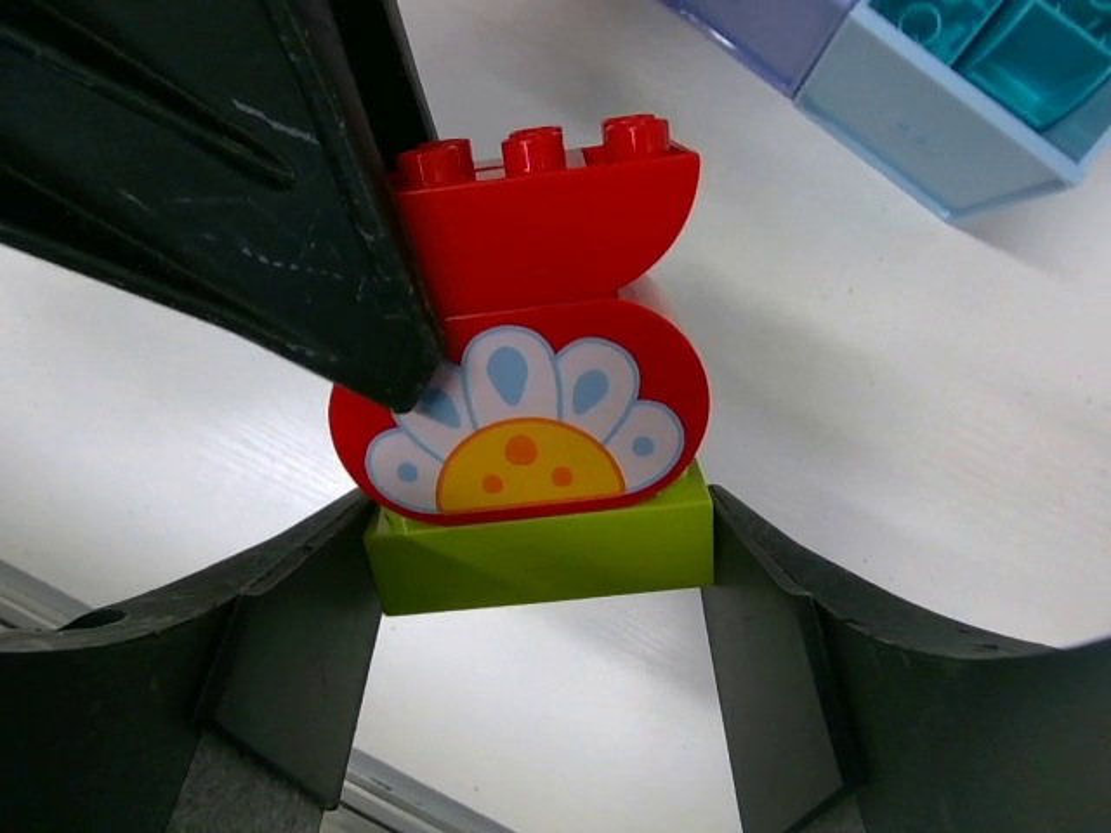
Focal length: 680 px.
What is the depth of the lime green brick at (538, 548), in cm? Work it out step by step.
Actual span ≈ 6.2 cm
Edge pixels: (376, 573), (711, 523)
Span in pixels = √((711 − 376)² + (573 − 523)²) = 339 px
Depth = focal length × actual span ÷ span in pixels = 680 × 6.2 ÷ 339 = 12.4 cm
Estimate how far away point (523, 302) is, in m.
0.105
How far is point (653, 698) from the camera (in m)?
0.283
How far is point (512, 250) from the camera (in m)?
0.102
